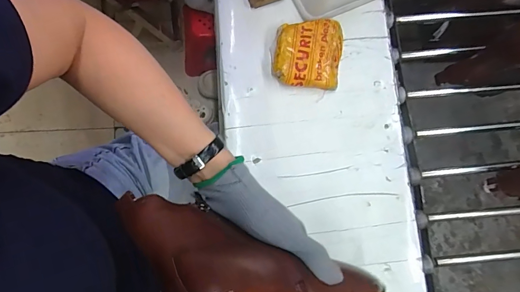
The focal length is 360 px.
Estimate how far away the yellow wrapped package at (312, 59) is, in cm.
47.0
